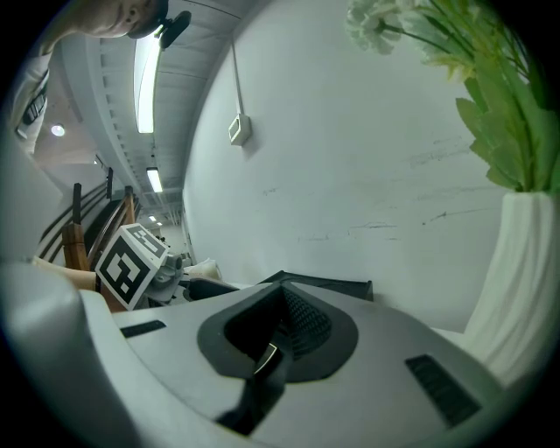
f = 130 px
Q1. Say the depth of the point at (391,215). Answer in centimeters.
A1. 17.8 cm

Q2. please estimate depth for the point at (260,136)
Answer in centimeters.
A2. 38.0 cm

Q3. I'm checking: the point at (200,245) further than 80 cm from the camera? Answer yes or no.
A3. yes

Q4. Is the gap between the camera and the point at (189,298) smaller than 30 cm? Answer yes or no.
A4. yes

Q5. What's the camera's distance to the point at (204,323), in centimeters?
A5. 5.2 cm

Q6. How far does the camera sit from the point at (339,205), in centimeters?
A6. 24.4 cm

